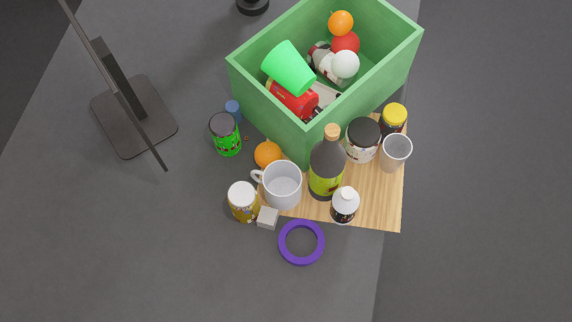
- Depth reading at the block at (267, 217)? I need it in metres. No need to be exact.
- approx. 1.08 m
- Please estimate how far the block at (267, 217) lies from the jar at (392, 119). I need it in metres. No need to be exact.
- approx. 0.37 m
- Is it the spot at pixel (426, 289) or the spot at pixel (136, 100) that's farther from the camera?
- the spot at pixel (426, 289)
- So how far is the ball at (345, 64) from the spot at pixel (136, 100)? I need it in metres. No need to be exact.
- approx. 0.52 m
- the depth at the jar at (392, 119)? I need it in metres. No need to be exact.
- approx. 1.09 m
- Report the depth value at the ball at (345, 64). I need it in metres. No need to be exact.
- approx. 1.08 m
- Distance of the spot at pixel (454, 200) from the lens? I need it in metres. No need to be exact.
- approx. 2.12 m
